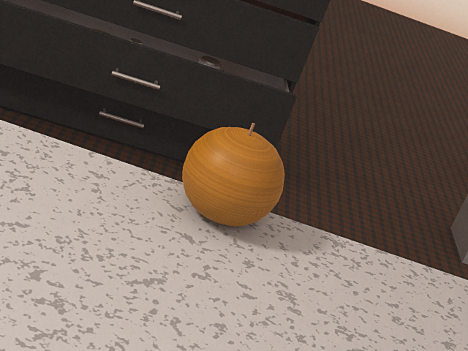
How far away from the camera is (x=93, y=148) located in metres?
2.294

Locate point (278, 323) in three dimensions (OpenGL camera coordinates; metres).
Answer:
(0.030, -0.101, -0.631)

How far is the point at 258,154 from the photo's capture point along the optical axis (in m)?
0.697

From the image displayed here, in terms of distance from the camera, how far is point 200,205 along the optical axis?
705 millimetres

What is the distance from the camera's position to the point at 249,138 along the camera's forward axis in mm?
706

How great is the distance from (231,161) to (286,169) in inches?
75.04

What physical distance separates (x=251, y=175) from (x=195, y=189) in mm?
45

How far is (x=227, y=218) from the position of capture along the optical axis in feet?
2.307

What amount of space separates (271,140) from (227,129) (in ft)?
4.939

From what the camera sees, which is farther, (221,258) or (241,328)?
(221,258)

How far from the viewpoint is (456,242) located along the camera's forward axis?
8.259ft

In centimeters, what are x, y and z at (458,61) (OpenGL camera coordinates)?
(109.3, 55.8, -450.1)

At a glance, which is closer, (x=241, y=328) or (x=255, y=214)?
(x=241, y=328)

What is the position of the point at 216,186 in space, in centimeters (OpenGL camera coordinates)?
(-1.3, -0.8, -68.9)

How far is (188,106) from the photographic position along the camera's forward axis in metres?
2.174

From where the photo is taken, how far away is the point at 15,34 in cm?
208.9

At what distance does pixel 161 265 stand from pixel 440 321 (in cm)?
22.6

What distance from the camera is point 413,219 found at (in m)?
2.583

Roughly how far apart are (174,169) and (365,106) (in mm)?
1210

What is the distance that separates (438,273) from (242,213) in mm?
195
